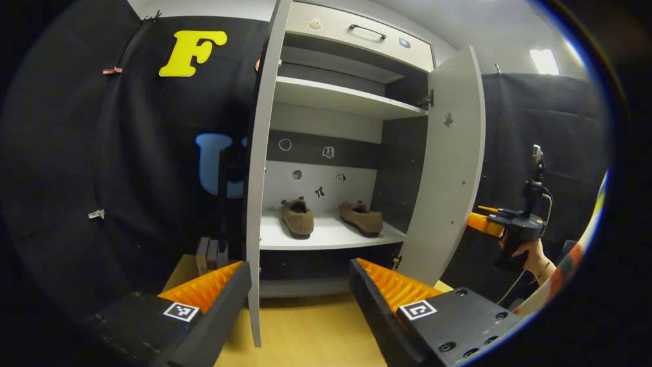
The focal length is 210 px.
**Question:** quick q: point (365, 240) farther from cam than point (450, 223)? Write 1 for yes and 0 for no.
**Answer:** 1

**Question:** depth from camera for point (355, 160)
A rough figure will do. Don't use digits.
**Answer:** Eight hundred twenty-five millimetres.

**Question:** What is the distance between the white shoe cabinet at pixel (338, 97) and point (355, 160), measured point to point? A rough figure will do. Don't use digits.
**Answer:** Three hundred forty millimetres.

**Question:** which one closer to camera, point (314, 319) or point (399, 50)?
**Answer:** Point (399, 50).

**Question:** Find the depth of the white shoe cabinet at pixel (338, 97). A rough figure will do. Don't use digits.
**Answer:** Five hundred forty-five millimetres.

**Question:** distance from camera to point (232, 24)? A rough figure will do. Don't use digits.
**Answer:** Five hundred ninety-six millimetres.

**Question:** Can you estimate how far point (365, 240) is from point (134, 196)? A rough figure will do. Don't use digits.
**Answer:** Nine hundred eighty-two millimetres.

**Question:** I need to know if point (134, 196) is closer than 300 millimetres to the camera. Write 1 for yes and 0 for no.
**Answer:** 0

